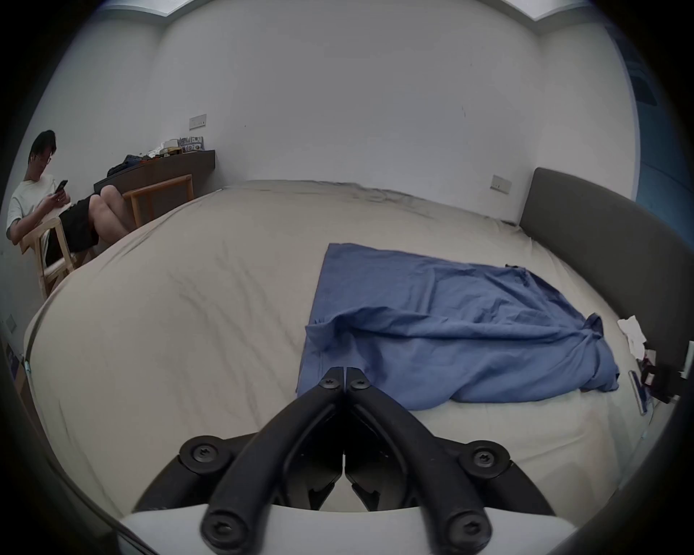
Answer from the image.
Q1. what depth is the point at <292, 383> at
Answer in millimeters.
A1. 179 mm

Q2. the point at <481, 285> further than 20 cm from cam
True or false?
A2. True

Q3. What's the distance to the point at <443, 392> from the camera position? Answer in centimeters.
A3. 17.0 cm

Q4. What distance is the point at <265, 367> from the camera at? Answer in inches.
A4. 7.5 in

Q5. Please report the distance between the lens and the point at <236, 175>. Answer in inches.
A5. 46.8 in

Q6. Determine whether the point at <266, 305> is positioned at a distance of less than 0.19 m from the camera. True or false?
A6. False

